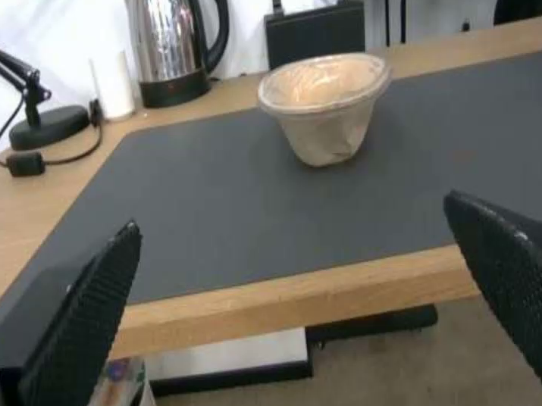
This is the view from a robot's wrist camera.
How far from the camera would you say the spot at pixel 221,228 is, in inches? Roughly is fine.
14
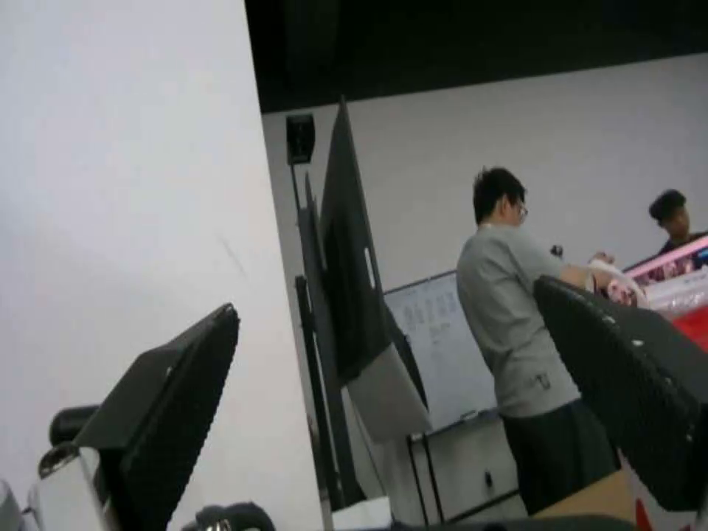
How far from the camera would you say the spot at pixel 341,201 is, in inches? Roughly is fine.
41
